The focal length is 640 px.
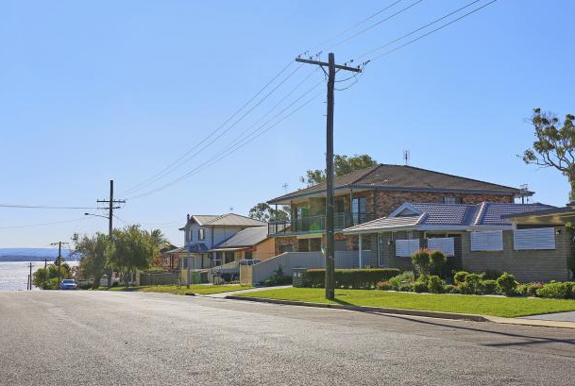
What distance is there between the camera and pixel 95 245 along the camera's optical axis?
75.6 metres

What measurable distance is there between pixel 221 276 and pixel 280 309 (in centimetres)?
2939

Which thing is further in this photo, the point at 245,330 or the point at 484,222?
the point at 484,222

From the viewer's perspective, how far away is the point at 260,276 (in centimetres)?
4066

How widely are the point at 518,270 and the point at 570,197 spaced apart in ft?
93.6

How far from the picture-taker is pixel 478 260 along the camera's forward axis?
27.4 m

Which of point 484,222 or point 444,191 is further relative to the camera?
point 444,191

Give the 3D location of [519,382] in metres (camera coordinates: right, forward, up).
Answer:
(2.88, 7.82, -2.36)

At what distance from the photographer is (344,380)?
26.4 ft

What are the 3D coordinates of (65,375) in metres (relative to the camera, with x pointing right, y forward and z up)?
(-3.10, 8.96, -2.55)

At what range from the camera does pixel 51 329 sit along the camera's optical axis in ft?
49.6

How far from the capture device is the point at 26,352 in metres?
11.3

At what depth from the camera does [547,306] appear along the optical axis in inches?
705

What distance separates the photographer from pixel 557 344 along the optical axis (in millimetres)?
11355

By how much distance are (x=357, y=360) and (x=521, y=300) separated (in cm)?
1180

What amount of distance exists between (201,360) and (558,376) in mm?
5145

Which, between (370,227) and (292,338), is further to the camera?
(370,227)

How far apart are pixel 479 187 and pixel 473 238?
17.1 metres

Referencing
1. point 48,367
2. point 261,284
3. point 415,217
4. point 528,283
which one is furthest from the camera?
point 261,284

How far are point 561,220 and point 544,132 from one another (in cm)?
2364

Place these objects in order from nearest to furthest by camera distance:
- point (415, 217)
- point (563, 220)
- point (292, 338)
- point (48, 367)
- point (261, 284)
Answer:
point (48, 367) < point (292, 338) < point (563, 220) < point (415, 217) < point (261, 284)

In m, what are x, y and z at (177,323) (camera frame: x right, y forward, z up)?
(-2.80, 16.32, -3.33)

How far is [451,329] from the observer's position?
14.3 meters
